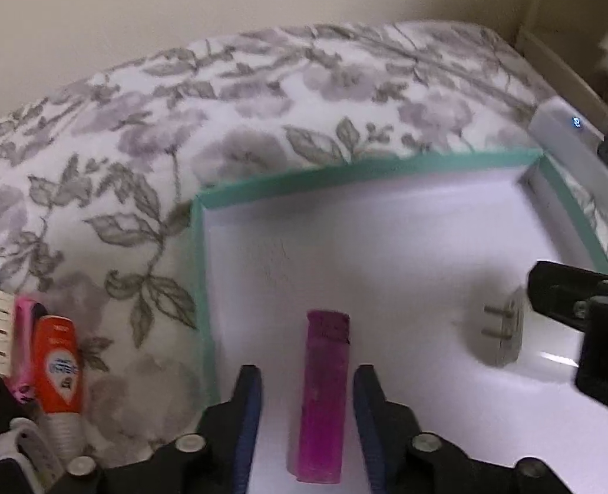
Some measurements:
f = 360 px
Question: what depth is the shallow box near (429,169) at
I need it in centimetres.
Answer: The depth is 20.7 cm.

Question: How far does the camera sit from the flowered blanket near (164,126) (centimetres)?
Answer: It's 26.0 cm away.

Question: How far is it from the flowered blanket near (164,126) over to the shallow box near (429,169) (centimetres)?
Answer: Around 19.7 cm, point to point.

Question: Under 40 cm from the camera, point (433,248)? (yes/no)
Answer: yes

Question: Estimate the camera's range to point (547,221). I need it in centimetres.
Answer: Approximately 21.1 cm.

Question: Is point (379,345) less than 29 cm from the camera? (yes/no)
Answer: yes

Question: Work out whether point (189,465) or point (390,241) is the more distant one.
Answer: Point (390,241), I'd say.

